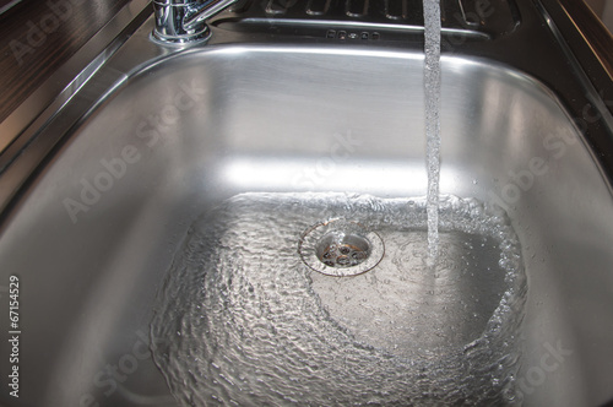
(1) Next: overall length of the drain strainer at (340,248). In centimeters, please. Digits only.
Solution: 7.2
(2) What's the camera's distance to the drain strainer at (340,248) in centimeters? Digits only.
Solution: 72.3
